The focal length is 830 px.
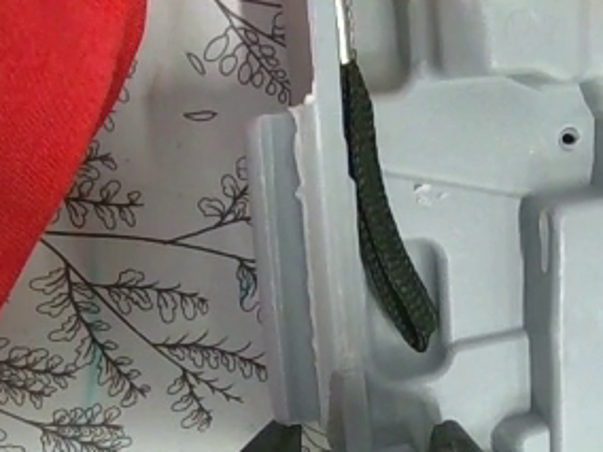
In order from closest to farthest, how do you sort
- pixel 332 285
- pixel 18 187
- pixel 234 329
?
pixel 18 187 < pixel 332 285 < pixel 234 329

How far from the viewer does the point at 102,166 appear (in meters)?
0.134

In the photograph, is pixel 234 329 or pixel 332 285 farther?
pixel 234 329

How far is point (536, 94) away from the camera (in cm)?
13.7

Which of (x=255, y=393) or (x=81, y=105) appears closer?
(x=81, y=105)

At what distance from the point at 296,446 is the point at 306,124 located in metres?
0.051

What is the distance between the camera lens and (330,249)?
0.394 feet

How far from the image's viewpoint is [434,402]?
0.143m

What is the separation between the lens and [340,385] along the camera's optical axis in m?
0.126

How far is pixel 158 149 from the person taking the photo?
136mm

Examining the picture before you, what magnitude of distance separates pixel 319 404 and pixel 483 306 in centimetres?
3.5

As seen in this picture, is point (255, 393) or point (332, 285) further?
point (255, 393)

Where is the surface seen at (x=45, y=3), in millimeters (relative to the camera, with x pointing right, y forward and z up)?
(-30, 106, 26)

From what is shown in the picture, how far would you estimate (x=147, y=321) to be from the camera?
0.140m

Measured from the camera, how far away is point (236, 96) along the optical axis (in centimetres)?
13.8

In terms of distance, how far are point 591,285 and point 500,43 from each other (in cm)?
4.6

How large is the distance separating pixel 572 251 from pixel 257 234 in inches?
2.18

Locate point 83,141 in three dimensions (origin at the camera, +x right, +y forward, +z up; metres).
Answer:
(-0.026, 0.106, 0.010)

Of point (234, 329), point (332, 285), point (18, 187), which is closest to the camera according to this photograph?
point (18, 187)

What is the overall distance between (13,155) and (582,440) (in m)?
0.107

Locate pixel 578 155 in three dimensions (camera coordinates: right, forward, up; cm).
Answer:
(4.8, 14.2, 1.2)

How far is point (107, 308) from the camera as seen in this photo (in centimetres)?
13.8
